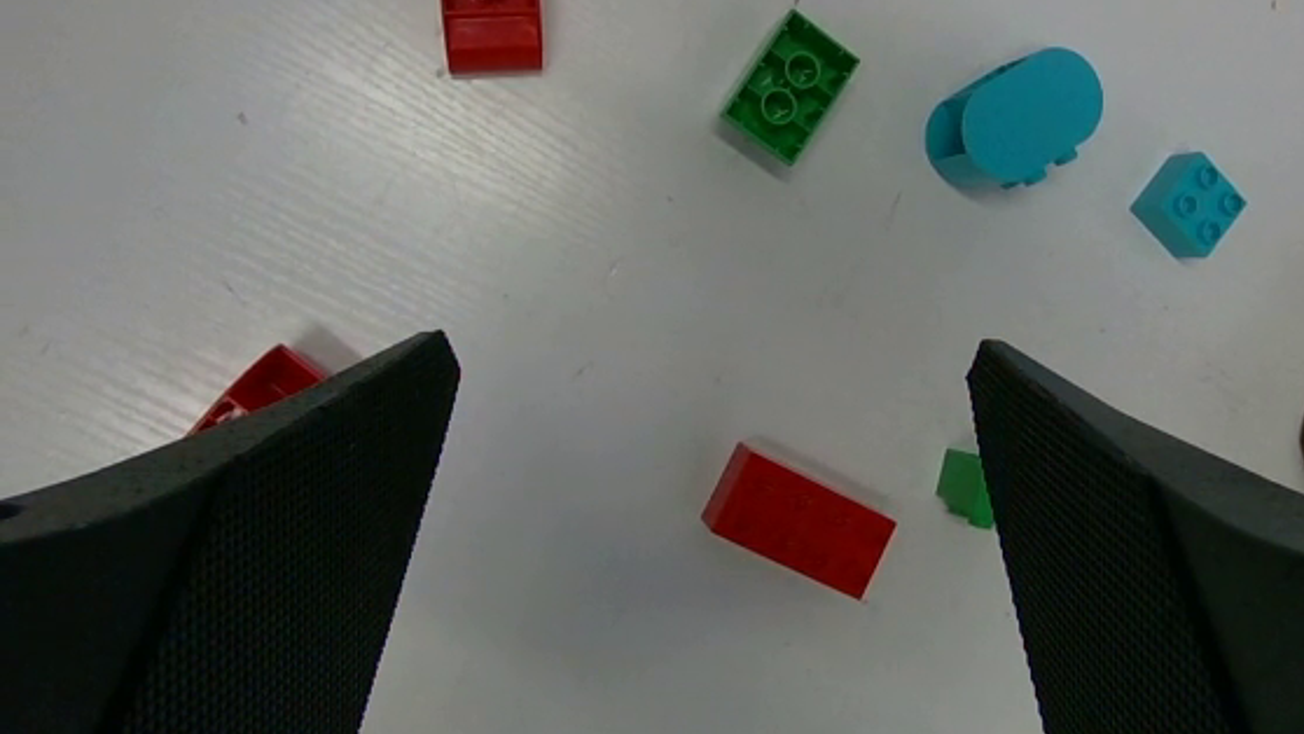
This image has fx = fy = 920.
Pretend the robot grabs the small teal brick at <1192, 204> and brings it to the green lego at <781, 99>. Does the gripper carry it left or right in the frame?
Left.
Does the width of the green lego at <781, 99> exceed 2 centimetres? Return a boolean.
True
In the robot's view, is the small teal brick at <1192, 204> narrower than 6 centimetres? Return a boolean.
True
